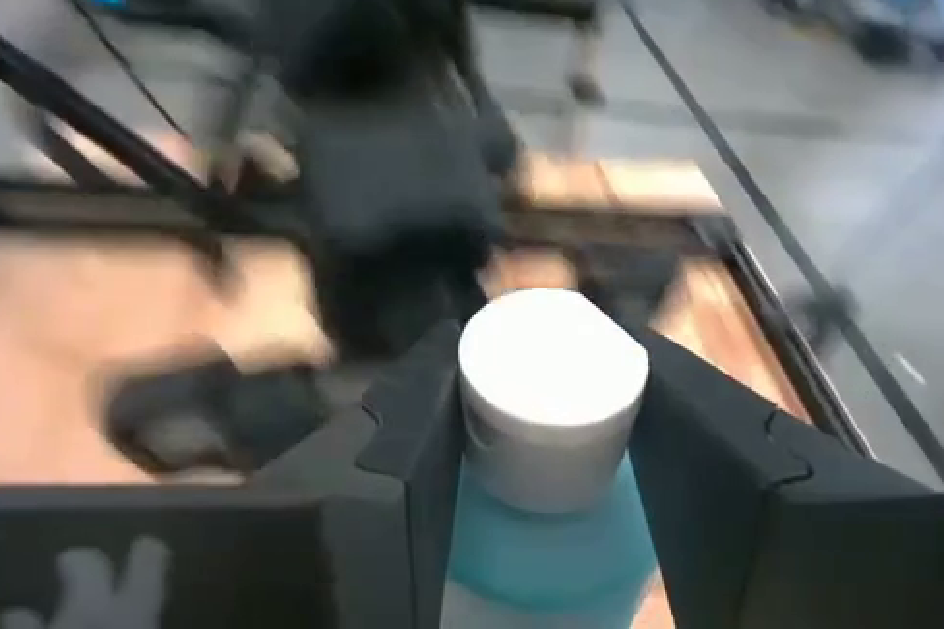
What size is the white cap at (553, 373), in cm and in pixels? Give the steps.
Physical span: about 3.4 cm
Edges: (553, 289), (553, 511)
Apparent span = 511 - 289 = 222 px
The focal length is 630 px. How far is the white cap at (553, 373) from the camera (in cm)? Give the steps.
Distance = focal length * physical span / apparent span = 630 * 3.4 / 222 = 9.6 cm
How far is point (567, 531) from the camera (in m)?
0.10
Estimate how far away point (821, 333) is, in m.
0.60
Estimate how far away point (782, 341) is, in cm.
57.2
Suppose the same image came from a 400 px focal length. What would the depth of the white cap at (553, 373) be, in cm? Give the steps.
Distance = focal length * physical span / apparent span = 400 * 3.4 / 222 = 6.1 cm
